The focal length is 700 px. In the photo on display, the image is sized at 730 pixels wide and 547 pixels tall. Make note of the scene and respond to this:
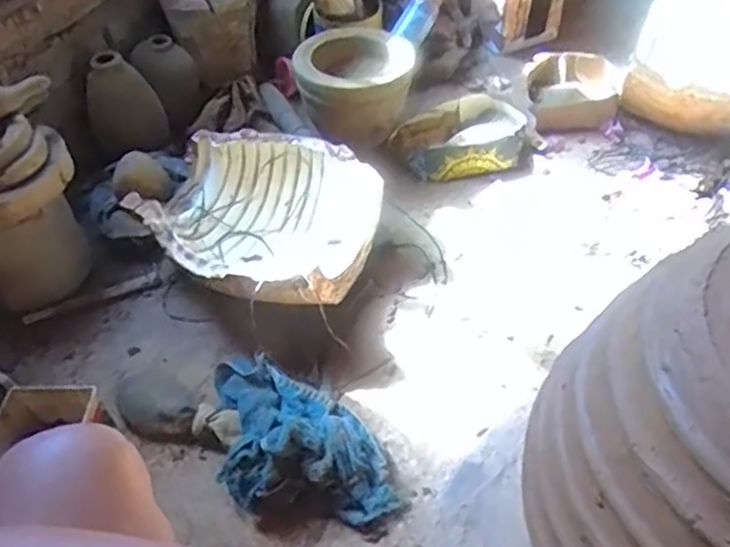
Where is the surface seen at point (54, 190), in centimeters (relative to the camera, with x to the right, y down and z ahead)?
(-45.1, -12.0, 101.5)

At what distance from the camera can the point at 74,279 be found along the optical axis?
110.4cm

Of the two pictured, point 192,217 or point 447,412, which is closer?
point 447,412

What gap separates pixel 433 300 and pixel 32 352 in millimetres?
607

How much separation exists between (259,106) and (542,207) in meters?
0.583

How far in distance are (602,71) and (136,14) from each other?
2.927 feet

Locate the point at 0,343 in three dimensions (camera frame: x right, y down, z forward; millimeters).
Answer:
(-537, 104, 1027)

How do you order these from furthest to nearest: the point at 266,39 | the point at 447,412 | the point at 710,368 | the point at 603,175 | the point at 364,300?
1. the point at 266,39
2. the point at 603,175
3. the point at 364,300
4. the point at 447,412
5. the point at 710,368

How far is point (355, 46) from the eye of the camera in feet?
4.143

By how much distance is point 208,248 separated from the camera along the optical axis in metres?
1.116

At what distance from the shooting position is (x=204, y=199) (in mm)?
1151

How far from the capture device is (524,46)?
153.1 cm

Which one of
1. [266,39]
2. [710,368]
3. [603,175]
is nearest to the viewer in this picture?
[710,368]

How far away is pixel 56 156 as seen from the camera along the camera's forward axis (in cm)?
102.0

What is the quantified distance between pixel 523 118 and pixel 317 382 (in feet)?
2.078

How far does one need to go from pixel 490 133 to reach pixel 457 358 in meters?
0.468

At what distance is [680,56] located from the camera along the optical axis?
1.417 meters

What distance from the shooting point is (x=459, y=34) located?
150.0cm

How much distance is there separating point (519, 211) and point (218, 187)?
51.7 cm

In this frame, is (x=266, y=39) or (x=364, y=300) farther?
(x=266, y=39)

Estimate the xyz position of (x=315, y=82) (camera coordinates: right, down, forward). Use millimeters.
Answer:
(-85, -329, 1205)

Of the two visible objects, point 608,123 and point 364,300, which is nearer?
point 364,300

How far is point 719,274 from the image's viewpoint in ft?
1.102
